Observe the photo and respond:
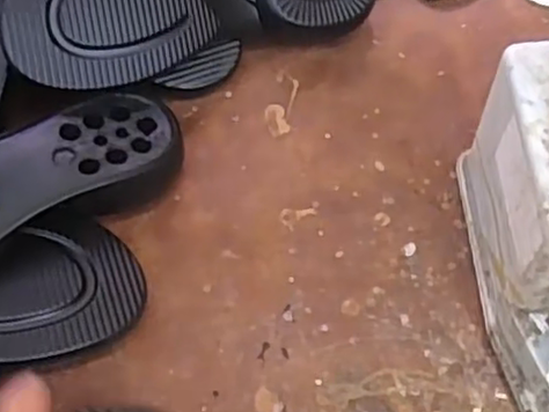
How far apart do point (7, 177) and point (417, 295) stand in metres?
0.24

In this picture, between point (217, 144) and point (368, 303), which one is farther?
point (217, 144)

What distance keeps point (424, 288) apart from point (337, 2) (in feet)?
0.65

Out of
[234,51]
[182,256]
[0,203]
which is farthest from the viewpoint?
[234,51]

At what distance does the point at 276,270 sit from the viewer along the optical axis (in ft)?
1.46

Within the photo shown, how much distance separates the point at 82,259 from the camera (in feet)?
1.38

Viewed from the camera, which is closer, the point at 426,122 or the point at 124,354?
the point at 124,354

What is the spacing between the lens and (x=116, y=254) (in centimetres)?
42.9

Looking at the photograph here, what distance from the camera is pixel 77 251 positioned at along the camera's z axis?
422 mm

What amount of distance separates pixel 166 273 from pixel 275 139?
0.374ft

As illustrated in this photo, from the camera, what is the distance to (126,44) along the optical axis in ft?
1.48

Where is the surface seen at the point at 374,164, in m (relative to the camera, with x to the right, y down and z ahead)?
(0.063, -0.026, 0.480)

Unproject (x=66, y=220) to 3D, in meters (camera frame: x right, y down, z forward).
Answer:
(-0.122, 0.008, 0.443)

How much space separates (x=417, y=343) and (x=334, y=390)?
0.173 feet

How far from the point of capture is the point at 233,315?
43.3 cm

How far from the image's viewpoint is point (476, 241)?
437mm

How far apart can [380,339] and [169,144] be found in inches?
6.54

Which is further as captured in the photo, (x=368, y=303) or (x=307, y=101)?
(x=307, y=101)

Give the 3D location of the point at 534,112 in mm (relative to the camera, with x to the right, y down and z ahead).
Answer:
(122, -44, 356)

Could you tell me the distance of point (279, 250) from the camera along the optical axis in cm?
45.1

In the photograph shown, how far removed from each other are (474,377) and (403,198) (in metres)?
0.11

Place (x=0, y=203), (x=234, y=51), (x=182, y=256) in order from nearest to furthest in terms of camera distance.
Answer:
(x=0, y=203), (x=182, y=256), (x=234, y=51)

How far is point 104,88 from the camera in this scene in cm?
45.0
